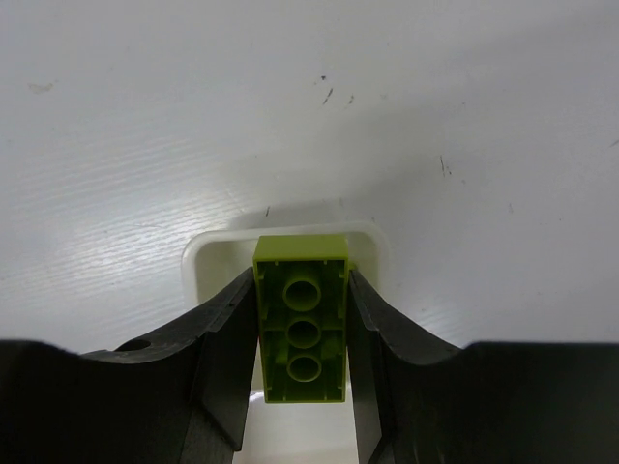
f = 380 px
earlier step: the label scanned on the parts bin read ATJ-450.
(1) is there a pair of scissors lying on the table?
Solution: no, there isn't
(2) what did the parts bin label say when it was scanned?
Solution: ATJ-450
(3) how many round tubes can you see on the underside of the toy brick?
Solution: three
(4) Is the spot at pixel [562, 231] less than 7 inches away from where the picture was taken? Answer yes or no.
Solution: No.
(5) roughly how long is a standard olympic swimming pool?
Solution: about 50 metres
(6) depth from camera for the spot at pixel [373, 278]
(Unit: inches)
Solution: It's 7.8 inches away.
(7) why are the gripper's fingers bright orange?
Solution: they're not, they're black
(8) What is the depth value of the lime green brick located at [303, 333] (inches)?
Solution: It's roughly 5.5 inches from the lens.
